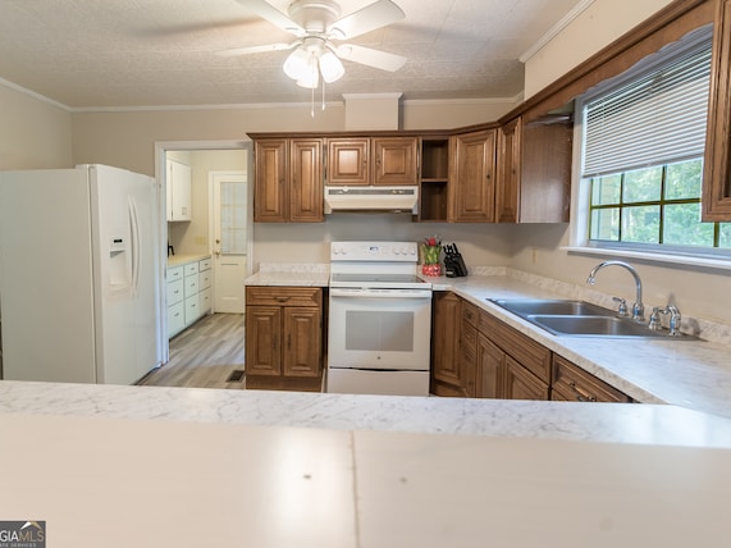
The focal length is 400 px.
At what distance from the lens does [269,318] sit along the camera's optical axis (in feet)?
10.5

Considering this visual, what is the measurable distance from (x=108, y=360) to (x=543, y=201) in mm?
3277

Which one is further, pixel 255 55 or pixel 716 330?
pixel 255 55

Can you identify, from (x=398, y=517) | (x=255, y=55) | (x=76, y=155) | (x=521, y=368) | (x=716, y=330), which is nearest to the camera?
(x=398, y=517)

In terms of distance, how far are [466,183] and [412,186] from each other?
0.43m

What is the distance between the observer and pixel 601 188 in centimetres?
249

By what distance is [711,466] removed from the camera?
479mm

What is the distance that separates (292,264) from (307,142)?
1.10 meters

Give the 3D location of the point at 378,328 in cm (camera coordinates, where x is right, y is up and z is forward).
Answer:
(10, -41, 306)

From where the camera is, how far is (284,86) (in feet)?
10.6

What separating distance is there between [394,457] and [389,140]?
3080 millimetres

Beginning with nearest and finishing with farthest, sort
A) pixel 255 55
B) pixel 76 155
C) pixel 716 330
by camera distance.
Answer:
1. pixel 716 330
2. pixel 255 55
3. pixel 76 155

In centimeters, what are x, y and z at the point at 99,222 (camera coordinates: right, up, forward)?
(-187, 36, 285)

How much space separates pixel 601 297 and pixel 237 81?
299cm

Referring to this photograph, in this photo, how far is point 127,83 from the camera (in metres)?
3.23

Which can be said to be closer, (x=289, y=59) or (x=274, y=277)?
(x=289, y=59)

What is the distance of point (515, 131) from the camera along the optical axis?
2709 mm

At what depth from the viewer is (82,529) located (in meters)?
0.37

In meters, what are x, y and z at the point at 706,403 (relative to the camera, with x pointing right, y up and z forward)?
(0.84, -0.32, 0.97)

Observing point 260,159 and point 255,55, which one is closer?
point 255,55

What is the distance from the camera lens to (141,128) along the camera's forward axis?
381 cm

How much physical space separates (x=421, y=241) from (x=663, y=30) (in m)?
2.36

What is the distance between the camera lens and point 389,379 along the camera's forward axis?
3.06 metres
